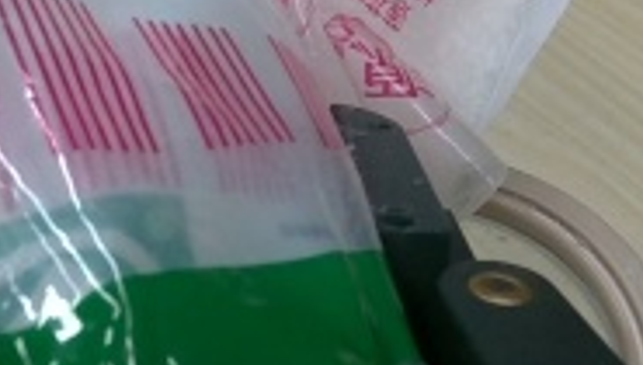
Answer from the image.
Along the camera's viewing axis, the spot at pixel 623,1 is 0.30 meters out.
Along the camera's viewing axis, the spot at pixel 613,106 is 0.27 meters out.
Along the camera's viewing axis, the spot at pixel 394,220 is 0.08 meters out.
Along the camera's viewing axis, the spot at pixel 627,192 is 0.25 meters out.
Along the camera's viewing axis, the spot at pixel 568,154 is 0.26 meters out.
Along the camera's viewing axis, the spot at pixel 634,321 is 0.14 meters out.
